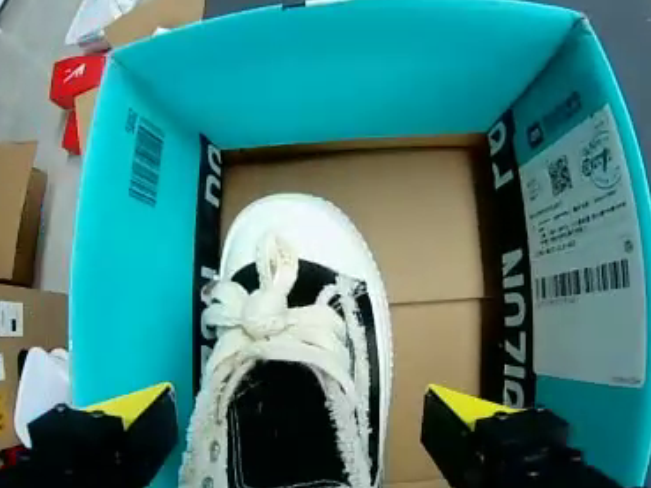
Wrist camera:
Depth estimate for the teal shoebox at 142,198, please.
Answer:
15.7 cm
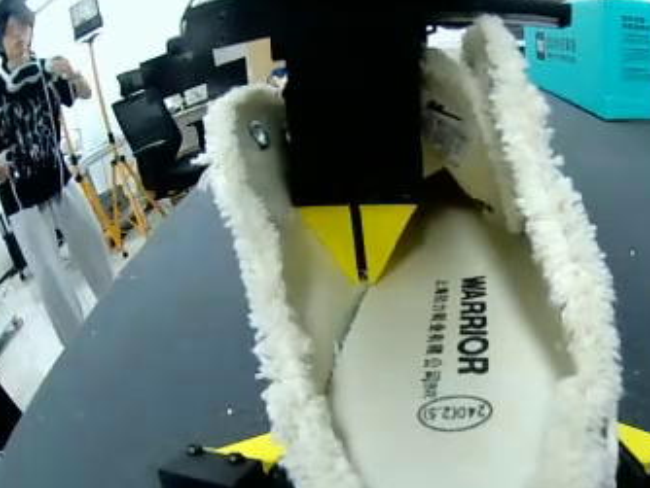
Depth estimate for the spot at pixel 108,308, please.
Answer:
24.9 cm
